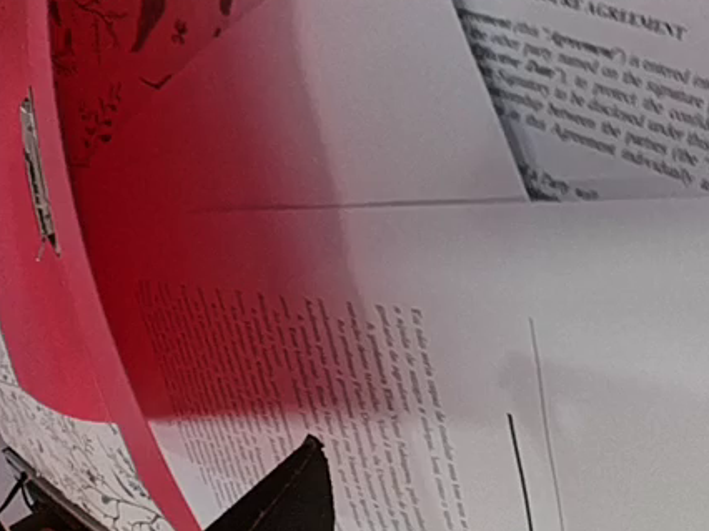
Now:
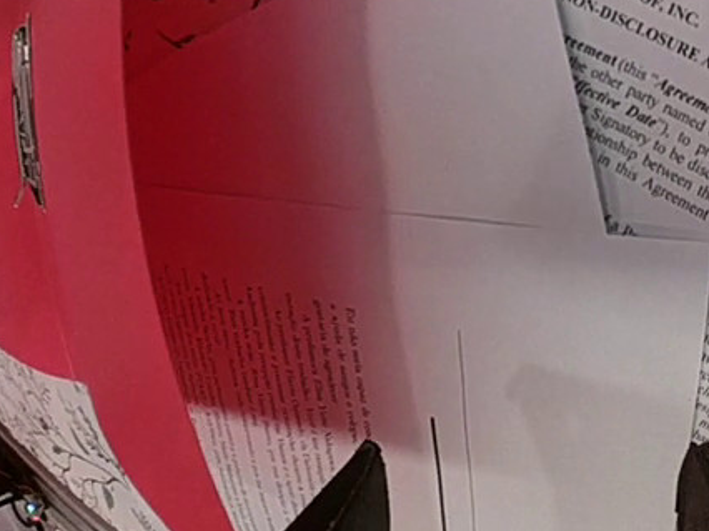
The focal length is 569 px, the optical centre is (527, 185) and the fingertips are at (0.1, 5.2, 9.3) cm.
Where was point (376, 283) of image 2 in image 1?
[344, 275]
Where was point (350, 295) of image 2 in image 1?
[324, 290]
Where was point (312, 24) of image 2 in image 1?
[259, 44]
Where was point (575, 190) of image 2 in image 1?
[492, 150]
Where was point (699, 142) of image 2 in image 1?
[595, 82]
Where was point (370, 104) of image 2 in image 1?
[311, 106]
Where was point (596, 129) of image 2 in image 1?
[503, 88]
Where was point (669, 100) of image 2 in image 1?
[562, 50]
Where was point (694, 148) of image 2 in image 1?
[591, 89]
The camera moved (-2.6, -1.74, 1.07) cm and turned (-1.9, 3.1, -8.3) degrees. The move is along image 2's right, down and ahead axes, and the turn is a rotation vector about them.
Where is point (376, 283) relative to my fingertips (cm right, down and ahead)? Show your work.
Match in image 1: (344, 275)
Lens distortion: small
With the camera's turn undone = (344, 275) rotated by (1.9, -3.1, 8.3) degrees = (300, 227)
Parallax in x = 300 - 376 = -76 px
Pixels from centre = 300 - 527 = -227 px
Depth = (focal length × move right - pixels from centre × move ahead) / parallax = (569 × (-2.6) - (-227) × 1.07) / (-76) = (-1479.4 - (-242.89)) / (-76) = -1236.51 / (-76) = 16.3 cm
Right of the camera ≈ -4.5 cm
Down from the camera ≈ 2.9 cm
Offset = (right, down, depth) - fingertips = (-4.5, 2.9, 16.3) - (0.1, 5.2, 9.3) = (-4.6, -2.3, 7.0) cm
If I closed now, would that point be between the fingertips? no
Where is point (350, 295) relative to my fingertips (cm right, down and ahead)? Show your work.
Match in image 1: (324, 290)
Lens distortion: small
With the camera's turn undone = (324, 290) rotated by (1.9, -3.1, 8.3) degrees = (278, 240)
Parallax in x = 278 - 350 = -72 px
Pixels from centre = 278 - 527 = -249 px
Depth = (focal length × move right - pixels from centre × move ahead) / parallax = (569 × (-2.6) - (-249) × 1.07) / (-72) = (-1479.4 - (-266.43)) / (-72) = -1212.97 / (-72) = 16.8 cm
Right of the camera ≈ -5.5 cm
Down from the camera ≈ 3.4 cm
Offset = (right, down, depth) - fingertips = (-5.5, 3.4, 16.8) - (0.1, 5.2, 9.3) = (-5.6, -1.8, 7.5) cm
If I closed now, would that point be between the fingertips? no
